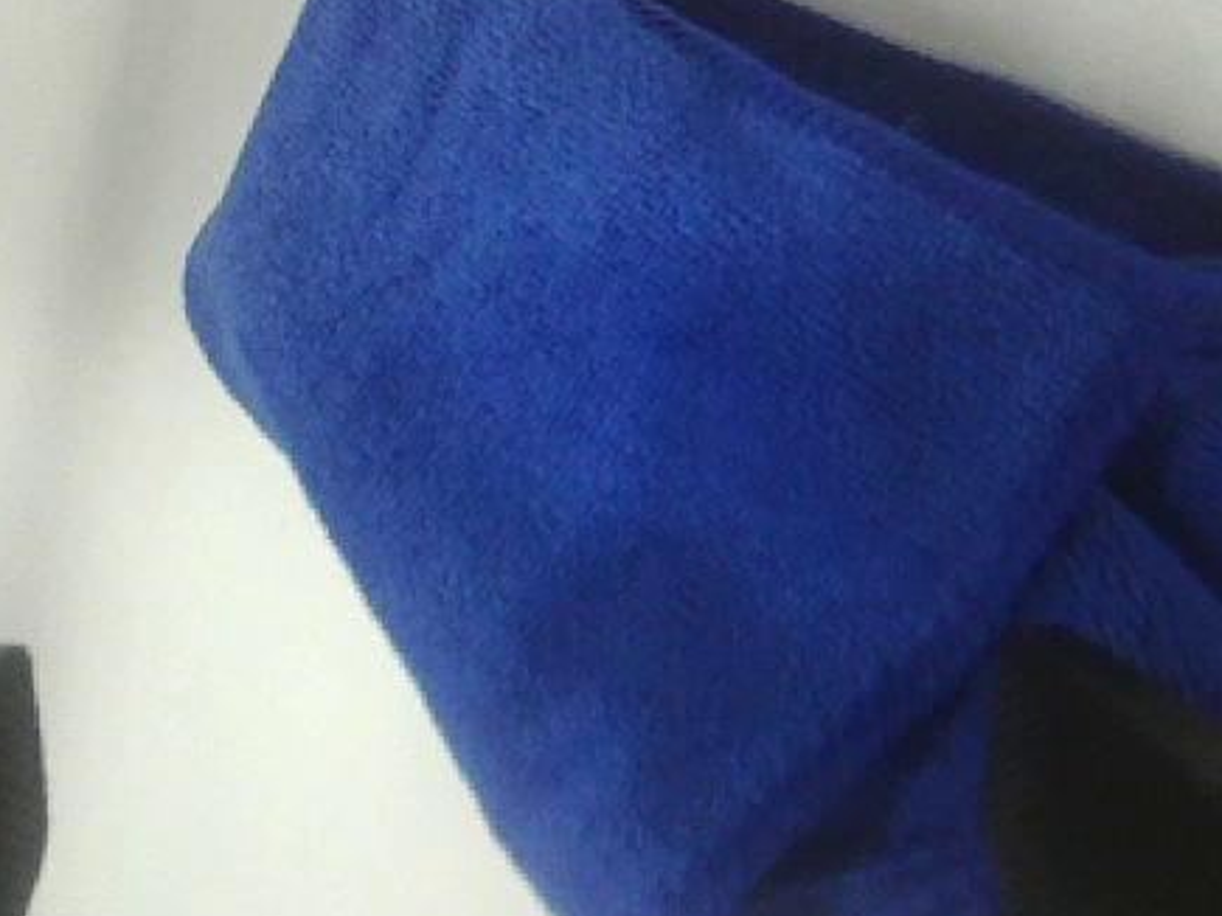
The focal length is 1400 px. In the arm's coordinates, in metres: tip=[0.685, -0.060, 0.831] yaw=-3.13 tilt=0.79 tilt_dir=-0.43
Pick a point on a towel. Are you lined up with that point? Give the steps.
Towel: pixel (720, 358)
Spot straight below the gripper: (735, 656)
Error right in the image: about -0.008 m
Error up in the image: about 0.031 m
Image right, in the arm's axes = (cos(yaw), sin(yaw)) = (cos(-3.13), sin(-3.13)) = (-1.000, -0.012)
Image up, in the arm's axes = (-sin(yaw), cos(yaw)) = (0.012, -1.000)
Move = error right * image right + error up * image up = -0.008 * (-1.000, -0.012) + 0.031 * (0.012, -1.000) = (0.008, -0.031) m
New position = tip + move = (0.685, -0.060) + (0.008, -0.031) = (0.693, -0.091) m
Distance to move = sqrt(0.008^2 + (-0.031)^2) = 0.032 m
Lined up (within 0.02 m)? 0.032 >= 0.02, so no
